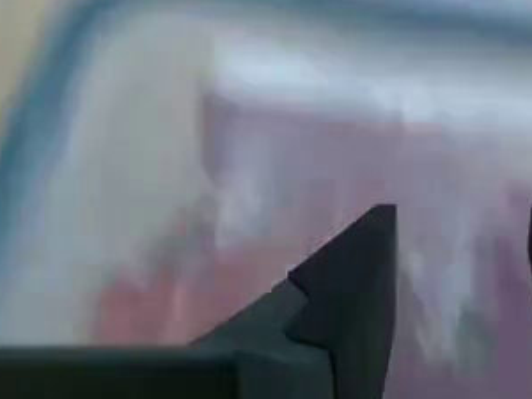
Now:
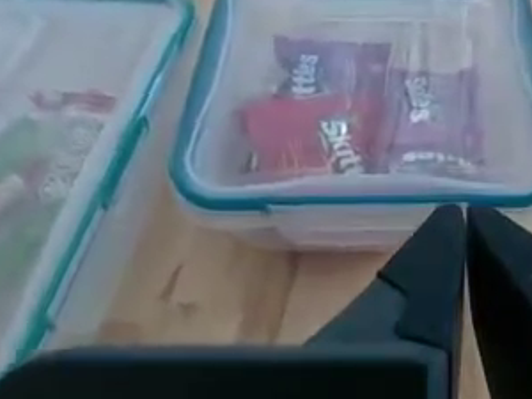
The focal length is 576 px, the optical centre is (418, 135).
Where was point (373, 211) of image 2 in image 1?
out of view
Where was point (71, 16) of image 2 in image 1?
out of view
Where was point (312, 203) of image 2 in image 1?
out of view
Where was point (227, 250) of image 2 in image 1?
out of view
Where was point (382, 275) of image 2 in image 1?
on the gripper
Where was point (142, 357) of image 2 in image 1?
on the gripper
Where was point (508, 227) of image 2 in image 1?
on the gripper
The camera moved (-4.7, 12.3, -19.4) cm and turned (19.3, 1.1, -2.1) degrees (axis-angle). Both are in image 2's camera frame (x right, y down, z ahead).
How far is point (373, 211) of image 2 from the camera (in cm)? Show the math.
Match in image 1: out of view, so can't triangulate
Depth by eye ≈ 24.9 cm
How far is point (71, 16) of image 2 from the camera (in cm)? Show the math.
Match in image 1: out of view, so can't triangulate
Depth by eye ≈ 32.2 cm
